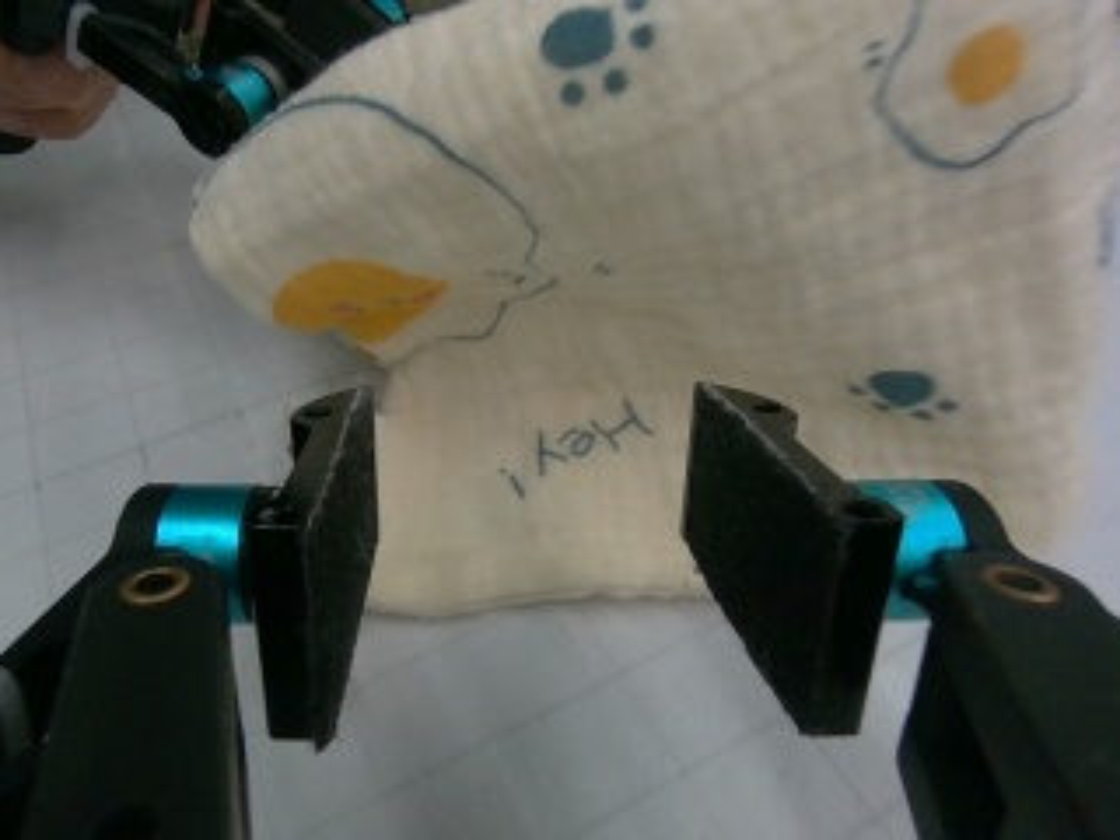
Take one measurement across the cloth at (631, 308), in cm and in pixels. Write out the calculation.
Real size ≈ 14.2 cm
Endpoints: (250, 308), (1097, 308)
Size in the image = 1097 − 250 = 847 px
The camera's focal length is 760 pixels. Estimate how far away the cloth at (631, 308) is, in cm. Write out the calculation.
Depth = focal length × real size / size in the image = 760 × 14.2 / 847 = 12.7 cm
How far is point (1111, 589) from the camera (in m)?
0.15
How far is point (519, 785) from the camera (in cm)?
12.8
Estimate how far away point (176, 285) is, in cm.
22.3
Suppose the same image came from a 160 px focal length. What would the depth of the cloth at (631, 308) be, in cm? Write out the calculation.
Depth = focal length × real size / size in the image = 160 × 14.2 / 847 = 2.7 cm
